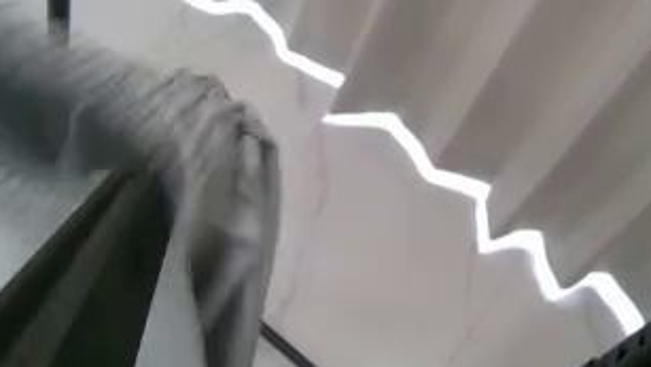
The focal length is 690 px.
Camera-to-pixel [520, 344] range?
=> approximately 1.27 m
How far back from the lens is pixel [603, 325]?
=> approximately 1.36 m
How far does the camera sit from pixel [367, 283]?
=> approximately 1.25 m
What's the distance from my viewpoint to pixel [302, 175]?
=> approximately 1.36 m
Find the distance between pixel [620, 268] and the camera.
=> approximately 1.32 m
Please report the distance between the lens and pixel [346, 54].
=> approximately 1.45 m
How far is pixel [620, 268] to pixel [520, 344]?
=> approximately 0.27 m
Report the depth value at pixel [155, 9].
=> approximately 1.52 m
